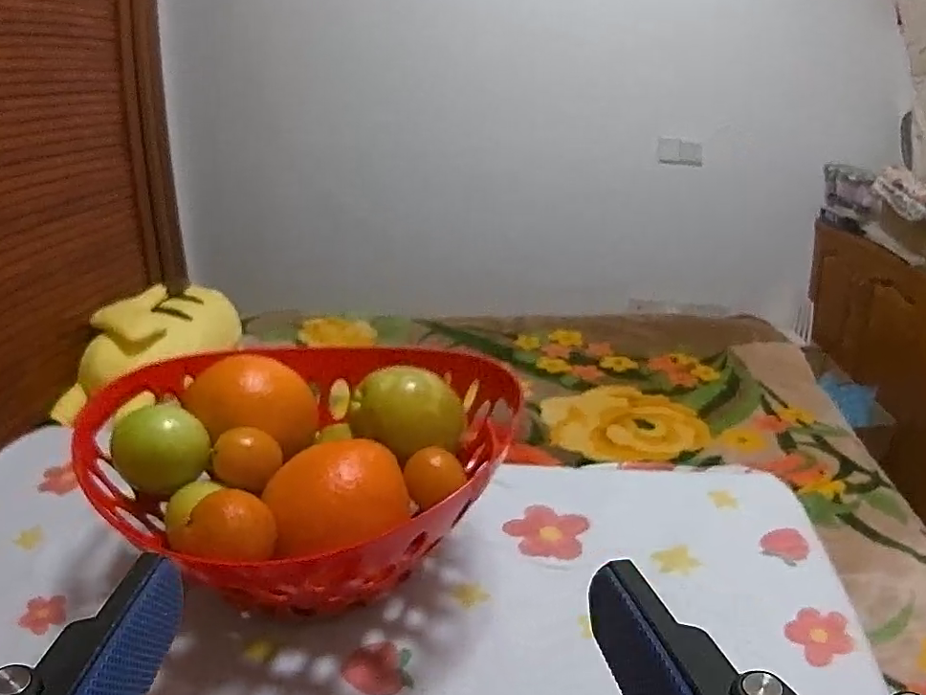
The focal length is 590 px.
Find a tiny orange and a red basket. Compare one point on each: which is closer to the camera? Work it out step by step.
Tiny orange: at (435, 472), depth ≈ 29.7 cm
Red basket: at (323, 584), depth ≈ 23.6 cm
Comparison: 23.6 < 29.7
Closer: red basket
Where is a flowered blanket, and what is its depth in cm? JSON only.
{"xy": [631, 390], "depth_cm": 110.7}
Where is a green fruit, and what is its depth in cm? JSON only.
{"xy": [159, 445], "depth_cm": 29.8}
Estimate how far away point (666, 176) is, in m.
1.80
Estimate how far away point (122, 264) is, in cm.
118.1
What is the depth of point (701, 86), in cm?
161.9
